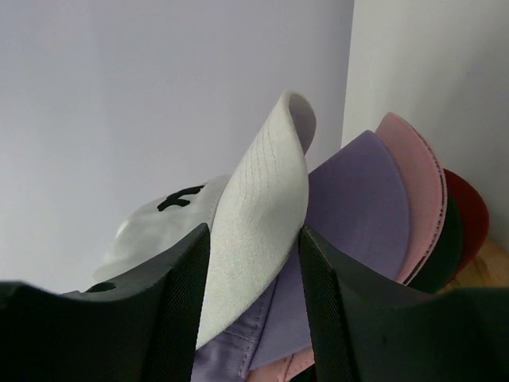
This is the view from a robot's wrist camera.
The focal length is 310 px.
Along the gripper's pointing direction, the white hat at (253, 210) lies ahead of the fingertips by 0.016 m.
